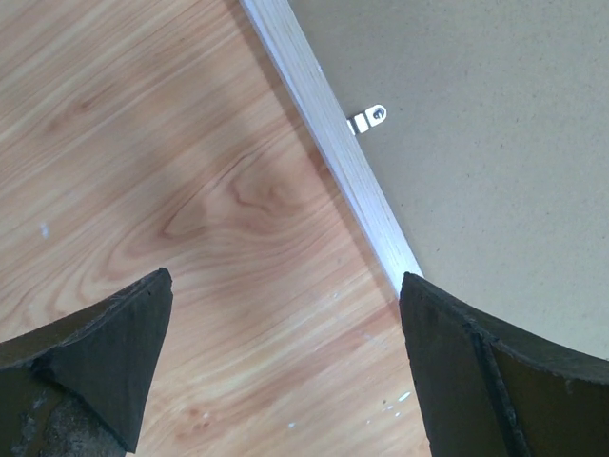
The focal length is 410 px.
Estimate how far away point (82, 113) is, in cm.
18.4
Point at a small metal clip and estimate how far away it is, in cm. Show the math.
Pixel: (371, 118)
Edge pixels: (350, 128), (386, 109)
Apparent size = sqrt((386 - 350)^2 + (128 - 109)^2) = 41 px
Actual size: about 1.9 cm
Distance = focal length * actual size / apparent size = 410 * 1.9 / 41 = 19.0 cm
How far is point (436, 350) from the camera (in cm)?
11.2
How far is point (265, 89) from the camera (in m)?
0.188
